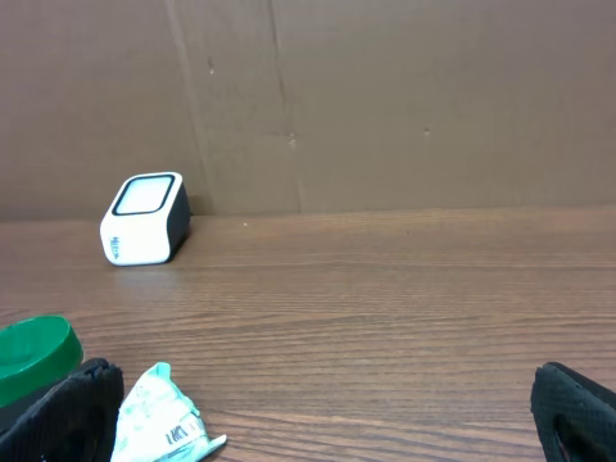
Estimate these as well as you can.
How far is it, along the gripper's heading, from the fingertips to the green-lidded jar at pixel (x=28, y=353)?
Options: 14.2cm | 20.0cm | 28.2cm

14.2cm

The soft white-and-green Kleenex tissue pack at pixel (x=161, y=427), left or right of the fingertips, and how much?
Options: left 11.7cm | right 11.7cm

left 11.7cm

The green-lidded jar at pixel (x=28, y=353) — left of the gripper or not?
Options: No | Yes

Yes

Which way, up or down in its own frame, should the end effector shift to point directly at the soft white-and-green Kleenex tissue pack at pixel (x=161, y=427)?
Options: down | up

down

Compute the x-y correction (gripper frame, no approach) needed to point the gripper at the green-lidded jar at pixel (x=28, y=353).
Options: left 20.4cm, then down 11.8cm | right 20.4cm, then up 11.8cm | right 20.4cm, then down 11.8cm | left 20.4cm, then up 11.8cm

left 20.4cm, then down 11.8cm

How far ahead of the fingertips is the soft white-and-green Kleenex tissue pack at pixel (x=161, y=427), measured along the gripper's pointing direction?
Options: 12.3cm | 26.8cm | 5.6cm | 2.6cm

12.3cm

